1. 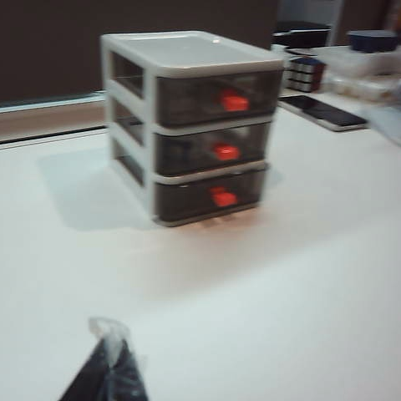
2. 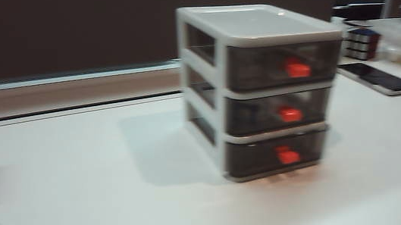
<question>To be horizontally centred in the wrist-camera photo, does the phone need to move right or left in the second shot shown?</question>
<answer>left</answer>
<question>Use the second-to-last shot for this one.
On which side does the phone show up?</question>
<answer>right</answer>
